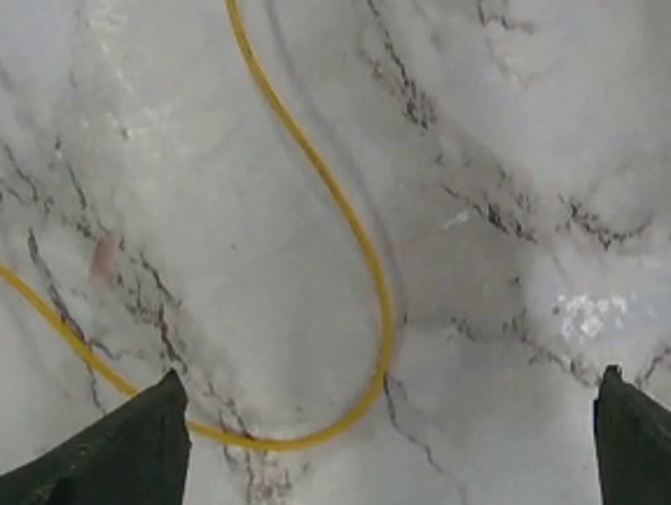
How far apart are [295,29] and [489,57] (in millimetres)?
44

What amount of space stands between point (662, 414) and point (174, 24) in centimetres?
14.3

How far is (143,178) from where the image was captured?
0.22 metres

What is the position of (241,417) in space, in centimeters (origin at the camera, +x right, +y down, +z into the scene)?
(-2.2, 3.9, 22.1)

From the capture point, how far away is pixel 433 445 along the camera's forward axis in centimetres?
21.7

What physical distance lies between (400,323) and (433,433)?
1.09 inches

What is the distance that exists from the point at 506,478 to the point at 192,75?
0.12 meters

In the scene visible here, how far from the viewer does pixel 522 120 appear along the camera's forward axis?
0.21 m

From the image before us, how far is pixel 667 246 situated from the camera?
207 mm

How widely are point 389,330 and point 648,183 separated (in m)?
0.07

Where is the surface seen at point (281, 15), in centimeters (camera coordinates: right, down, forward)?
(-1.2, -5.3, 21.1)

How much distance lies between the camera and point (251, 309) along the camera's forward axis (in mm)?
219

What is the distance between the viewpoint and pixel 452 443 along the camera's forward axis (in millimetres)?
216

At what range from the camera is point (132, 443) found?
123 millimetres

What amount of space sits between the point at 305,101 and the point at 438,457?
0.09 m

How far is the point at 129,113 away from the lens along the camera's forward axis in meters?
0.22

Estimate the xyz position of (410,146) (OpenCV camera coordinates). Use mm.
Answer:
(17, -24, 211)

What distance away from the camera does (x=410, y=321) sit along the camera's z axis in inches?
8.45
